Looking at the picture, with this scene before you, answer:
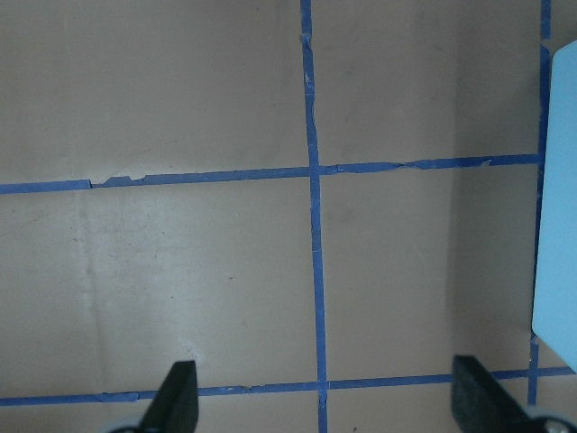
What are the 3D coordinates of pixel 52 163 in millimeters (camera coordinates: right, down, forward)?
(-244, -54, 430)

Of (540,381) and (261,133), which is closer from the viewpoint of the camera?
(261,133)

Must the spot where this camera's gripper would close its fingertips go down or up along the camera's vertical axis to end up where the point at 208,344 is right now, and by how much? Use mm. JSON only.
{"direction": "down", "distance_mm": 83}

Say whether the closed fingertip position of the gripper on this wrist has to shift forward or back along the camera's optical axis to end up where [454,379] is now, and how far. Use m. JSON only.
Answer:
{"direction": "back", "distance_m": 0.018}

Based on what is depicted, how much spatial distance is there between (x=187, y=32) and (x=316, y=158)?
177 mm

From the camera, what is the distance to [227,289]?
0.453 meters

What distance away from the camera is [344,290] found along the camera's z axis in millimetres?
454

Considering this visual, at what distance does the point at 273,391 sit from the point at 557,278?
31.8 cm

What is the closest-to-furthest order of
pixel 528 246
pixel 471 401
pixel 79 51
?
1. pixel 471 401
2. pixel 79 51
3. pixel 528 246

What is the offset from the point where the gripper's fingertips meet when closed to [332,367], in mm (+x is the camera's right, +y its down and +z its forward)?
(35, 111, 308)

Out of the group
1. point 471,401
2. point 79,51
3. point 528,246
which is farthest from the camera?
point 528,246

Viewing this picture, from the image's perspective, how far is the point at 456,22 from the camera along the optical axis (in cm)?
41.2

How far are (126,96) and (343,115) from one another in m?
0.218

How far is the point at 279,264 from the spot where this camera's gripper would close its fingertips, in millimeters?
290

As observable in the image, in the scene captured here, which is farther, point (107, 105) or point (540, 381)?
point (540, 381)

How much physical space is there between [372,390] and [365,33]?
381 mm

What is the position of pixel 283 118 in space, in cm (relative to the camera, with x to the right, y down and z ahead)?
(-0.7, -9.9, 42.5)

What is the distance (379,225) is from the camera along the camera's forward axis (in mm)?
443

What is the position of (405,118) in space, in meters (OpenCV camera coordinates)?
(0.117, -0.099, 0.426)

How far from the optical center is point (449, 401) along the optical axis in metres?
0.476

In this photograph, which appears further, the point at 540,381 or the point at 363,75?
the point at 540,381

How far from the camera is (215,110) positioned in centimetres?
42.3

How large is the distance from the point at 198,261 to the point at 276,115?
0.173 metres

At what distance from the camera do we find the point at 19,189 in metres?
0.434

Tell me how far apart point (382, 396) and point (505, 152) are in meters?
0.297

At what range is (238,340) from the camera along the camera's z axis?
1.516 ft

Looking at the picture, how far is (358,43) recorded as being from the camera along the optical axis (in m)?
0.414
